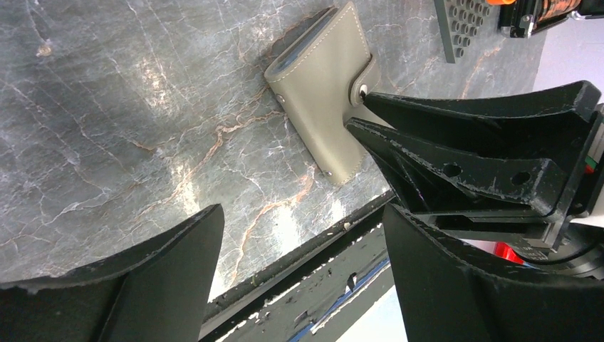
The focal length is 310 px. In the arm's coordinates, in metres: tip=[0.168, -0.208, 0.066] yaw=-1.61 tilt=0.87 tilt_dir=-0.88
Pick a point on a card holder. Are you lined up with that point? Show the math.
Card holder: at (323, 71)
Spot straight below the gripper: (239, 177)
Gap right in the image ≈ 0.056 m
Gap up in the image ≈ 0.062 m
Image right, in the arm's axes = (cos(yaw), sin(yaw)) = (cos(-1.61), sin(-1.61)) = (-0.039, -0.999)
Image up, in the arm's axes = (-sin(yaw), cos(yaw)) = (0.999, -0.039)
Move = gap right · image right + gap up · image up = 0.056 · (-0.039, -0.999) + 0.062 · (0.999, -0.039) = (0.060, -0.058) m
New position = tip + move = (0.168, -0.208) + (0.060, -0.058) = (0.228, -0.266) m
Distance to move = √(0.060² + (-0.058)²) = 0.083 m
Lined up (within 0.02 m)? 0.083 ≥ 0.02, so no
